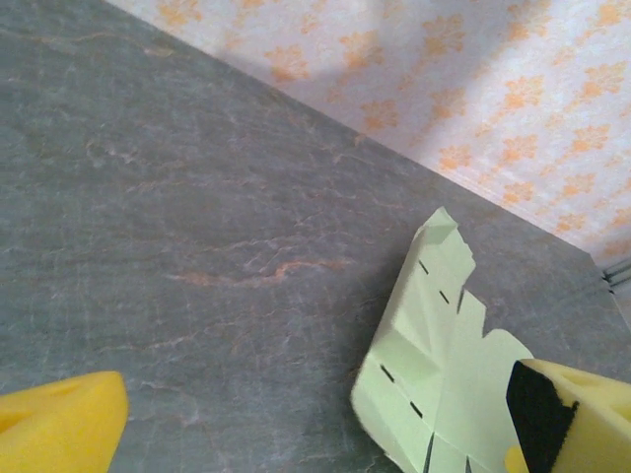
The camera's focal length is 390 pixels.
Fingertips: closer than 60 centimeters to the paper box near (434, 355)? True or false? True.
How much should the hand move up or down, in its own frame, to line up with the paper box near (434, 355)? Down: 16.7 centimeters.
